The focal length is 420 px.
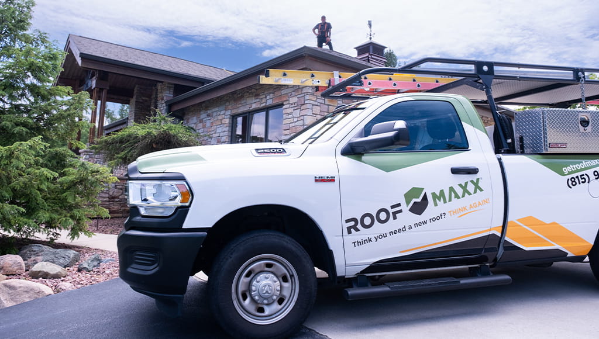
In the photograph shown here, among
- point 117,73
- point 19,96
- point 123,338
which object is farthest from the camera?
point 117,73

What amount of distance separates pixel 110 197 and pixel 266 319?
10.9 m

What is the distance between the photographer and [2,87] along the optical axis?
22.8 feet

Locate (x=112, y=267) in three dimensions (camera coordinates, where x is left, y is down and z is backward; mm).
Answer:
(2603, 1368, -5789)

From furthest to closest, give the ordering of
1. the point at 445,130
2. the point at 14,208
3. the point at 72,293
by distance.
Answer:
the point at 14,208 > the point at 72,293 > the point at 445,130

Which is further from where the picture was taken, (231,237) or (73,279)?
(73,279)

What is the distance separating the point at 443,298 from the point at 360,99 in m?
2.60

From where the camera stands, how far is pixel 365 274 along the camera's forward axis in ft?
10.9

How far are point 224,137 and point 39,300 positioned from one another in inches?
315

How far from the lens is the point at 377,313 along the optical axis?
367 cm

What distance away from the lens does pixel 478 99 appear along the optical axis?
5266mm

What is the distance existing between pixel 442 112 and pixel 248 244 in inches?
84.4

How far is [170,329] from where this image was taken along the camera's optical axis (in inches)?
129

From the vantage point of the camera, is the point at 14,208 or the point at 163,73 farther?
the point at 163,73

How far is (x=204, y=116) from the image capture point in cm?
1334

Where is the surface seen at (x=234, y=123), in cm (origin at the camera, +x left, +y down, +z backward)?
(187, -133, -1205)

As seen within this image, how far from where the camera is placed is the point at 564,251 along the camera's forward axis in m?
3.88

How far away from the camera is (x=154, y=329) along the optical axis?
3.30m

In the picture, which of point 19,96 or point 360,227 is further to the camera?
point 19,96

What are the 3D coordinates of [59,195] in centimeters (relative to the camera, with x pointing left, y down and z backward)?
(390, 42, -677)

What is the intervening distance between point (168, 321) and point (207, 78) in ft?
43.3

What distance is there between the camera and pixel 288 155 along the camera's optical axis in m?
3.21

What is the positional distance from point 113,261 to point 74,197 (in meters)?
1.42
